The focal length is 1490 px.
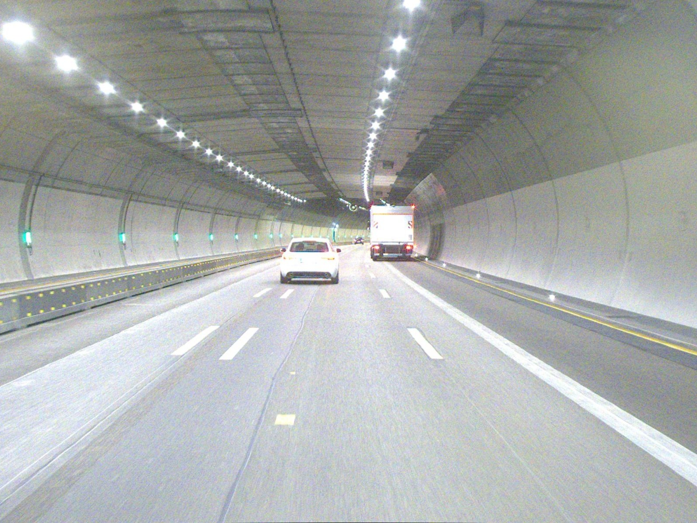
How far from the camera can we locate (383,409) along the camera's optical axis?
42.7ft

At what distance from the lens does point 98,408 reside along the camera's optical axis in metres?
13.0

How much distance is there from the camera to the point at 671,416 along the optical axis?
12.9 m

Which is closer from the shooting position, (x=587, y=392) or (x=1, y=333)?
(x=587, y=392)

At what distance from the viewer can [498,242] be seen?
2374 inches

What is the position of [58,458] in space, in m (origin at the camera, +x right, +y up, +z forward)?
(-1.94, -1.30, 9.97)

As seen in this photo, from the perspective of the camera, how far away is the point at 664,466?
33.1ft

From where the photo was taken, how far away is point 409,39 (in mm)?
26726

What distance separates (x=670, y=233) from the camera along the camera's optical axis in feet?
90.3

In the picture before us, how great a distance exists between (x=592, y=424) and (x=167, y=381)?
16.2ft

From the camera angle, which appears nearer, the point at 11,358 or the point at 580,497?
the point at 580,497

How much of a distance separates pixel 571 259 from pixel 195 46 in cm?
1379

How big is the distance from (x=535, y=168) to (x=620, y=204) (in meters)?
13.0

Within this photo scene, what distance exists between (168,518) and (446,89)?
98.2ft

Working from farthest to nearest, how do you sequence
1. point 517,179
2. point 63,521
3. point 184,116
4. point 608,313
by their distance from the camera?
point 517,179
point 184,116
point 608,313
point 63,521

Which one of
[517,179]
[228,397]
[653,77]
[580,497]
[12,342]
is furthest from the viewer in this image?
[517,179]

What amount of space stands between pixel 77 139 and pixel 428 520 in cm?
4145

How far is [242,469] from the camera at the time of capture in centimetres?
959

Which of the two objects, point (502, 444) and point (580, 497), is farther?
point (502, 444)

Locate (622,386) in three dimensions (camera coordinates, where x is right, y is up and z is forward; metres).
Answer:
(2.81, -1.28, 15.33)

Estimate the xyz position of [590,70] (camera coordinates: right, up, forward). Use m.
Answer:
(4.75, 3.73, 29.28)

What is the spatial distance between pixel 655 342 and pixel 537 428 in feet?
33.2

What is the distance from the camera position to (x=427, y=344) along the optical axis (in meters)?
20.6
